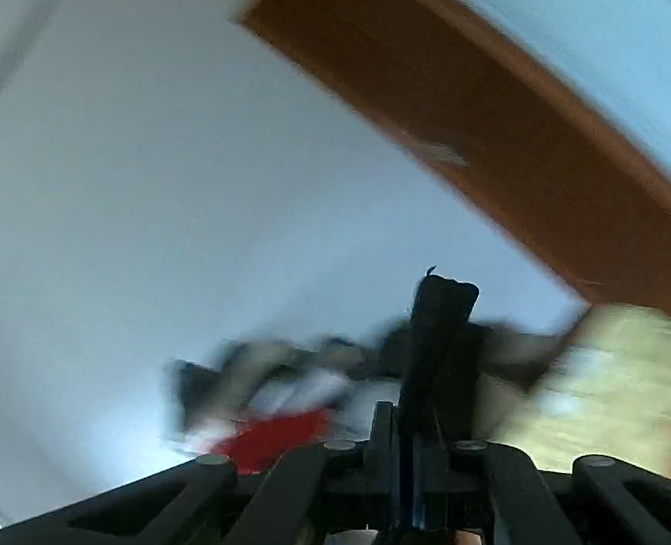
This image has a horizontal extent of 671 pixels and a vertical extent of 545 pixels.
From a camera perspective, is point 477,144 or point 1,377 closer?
point 477,144

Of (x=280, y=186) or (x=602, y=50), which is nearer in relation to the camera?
(x=602, y=50)

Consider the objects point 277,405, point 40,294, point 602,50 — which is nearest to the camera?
point 602,50

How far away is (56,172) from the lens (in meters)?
2.901

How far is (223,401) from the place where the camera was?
8.005 feet

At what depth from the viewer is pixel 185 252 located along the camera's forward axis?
2.875m

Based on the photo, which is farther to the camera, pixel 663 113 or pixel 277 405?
pixel 277 405

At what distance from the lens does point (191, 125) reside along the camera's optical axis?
2.812 m

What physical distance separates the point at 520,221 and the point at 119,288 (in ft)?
6.679

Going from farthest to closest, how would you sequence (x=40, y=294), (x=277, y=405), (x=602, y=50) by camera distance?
(x=40, y=294) > (x=277, y=405) > (x=602, y=50)

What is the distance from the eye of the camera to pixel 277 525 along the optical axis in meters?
0.070

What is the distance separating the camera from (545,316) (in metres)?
2.555

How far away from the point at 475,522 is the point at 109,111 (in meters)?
3.140

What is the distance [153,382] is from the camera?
9.781 ft

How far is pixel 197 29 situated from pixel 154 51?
0.252 meters

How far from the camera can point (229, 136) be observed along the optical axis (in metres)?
2.793

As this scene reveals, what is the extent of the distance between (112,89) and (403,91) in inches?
59.73

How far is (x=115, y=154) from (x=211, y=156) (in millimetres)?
542

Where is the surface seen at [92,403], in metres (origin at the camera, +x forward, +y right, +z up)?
(3.066, -1.393, -0.730)

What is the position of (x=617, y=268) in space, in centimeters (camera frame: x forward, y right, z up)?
(237.1, 123.6, 2.0)

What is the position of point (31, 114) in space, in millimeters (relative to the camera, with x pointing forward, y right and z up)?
(2838, -1699, 863)

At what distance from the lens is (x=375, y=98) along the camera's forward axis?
2.599 m

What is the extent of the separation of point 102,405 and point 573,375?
2969 mm
